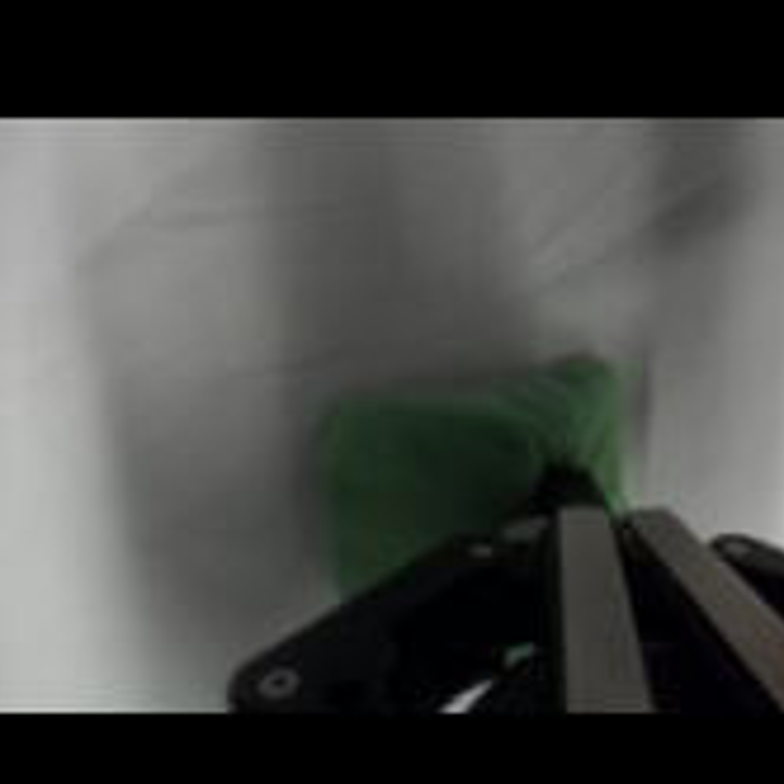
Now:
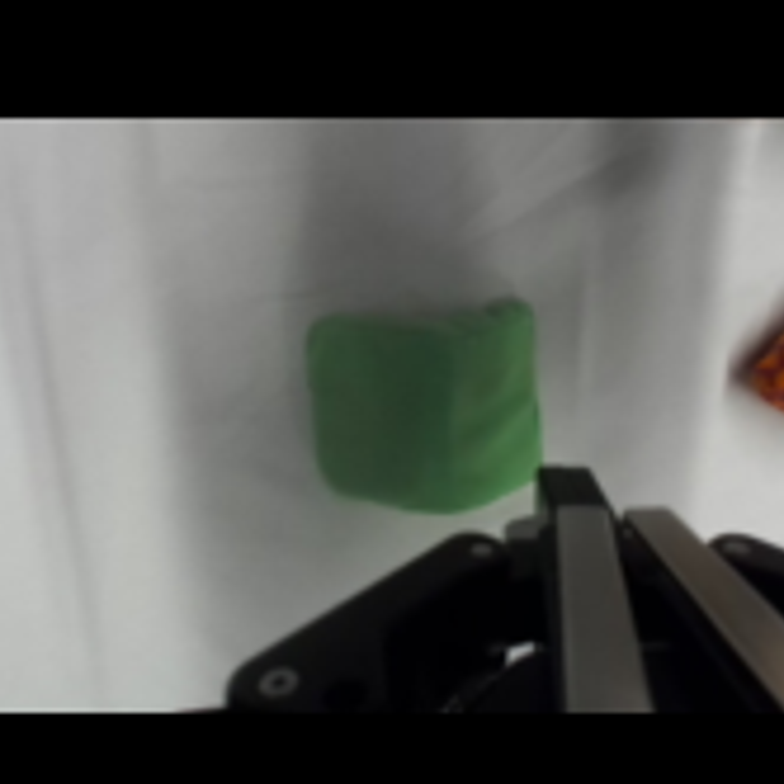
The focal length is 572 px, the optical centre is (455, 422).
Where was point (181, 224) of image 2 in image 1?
[138, 275]
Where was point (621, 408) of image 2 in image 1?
[726, 497]
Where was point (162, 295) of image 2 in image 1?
[113, 373]
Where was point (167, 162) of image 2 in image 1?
[116, 191]
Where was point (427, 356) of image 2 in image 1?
[487, 454]
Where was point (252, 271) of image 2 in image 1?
[238, 336]
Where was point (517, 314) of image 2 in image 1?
[599, 384]
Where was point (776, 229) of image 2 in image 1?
out of view
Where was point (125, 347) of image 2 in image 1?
[60, 445]
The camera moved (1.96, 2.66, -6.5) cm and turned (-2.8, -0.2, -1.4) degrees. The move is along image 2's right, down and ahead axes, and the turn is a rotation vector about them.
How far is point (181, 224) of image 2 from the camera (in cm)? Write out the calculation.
In image 1: (138, 275)
Lens distortion: small
Corrected for the turn = (138, 275) rotated by (2.8, 0.2, 1.4) degrees = (140, 237)
Parallax in x = 140 - 181 = -41 px
Pixels from centre = 140 - 455 = -315 px
Depth = (focal length × move right - pixels from centre × move ahead) / parallax = (572 × 1.96 - (-315) × (-6.5)) / (-41) = (1121.12 - 2047.5) / (-41) = -926.38 / (-41) = 22.6 cm
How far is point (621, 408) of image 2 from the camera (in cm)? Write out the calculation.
In image 1: (726, 497)
Lens distortion: small
Corrected for the turn = (726, 497) rotated by (2.8, 0.2, 1.4) degrees = (725, 475)
Parallax in x = 725 - 621 = 104 px
Pixels from centre = 725 - 455 = 270 px
Depth = (focal length × move right - pixels from centre × move ahead) / parallax = (572 × 1.96 - 270 × (-6.5)) / 104 = (1121.12 - (-1755)) / 104 = 2876.12 / 104 = 27.7 cm
